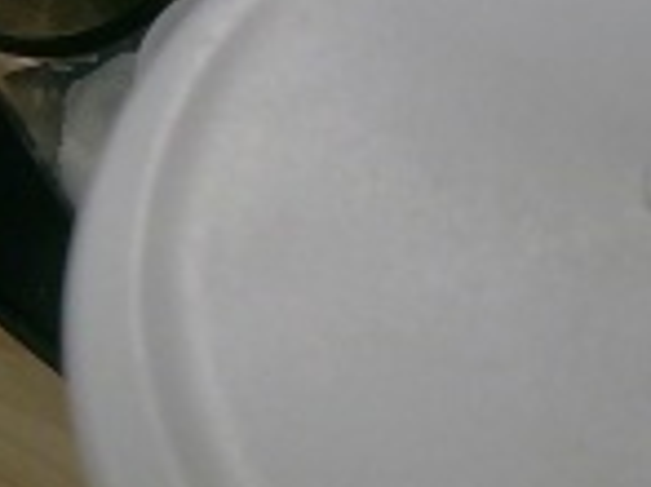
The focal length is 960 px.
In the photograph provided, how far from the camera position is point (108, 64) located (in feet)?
0.890

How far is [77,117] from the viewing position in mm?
284

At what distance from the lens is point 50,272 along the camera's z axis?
0.337m

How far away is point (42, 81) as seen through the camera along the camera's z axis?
0.275m

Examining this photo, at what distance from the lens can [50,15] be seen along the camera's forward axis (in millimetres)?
258

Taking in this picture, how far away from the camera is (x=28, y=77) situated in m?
0.275
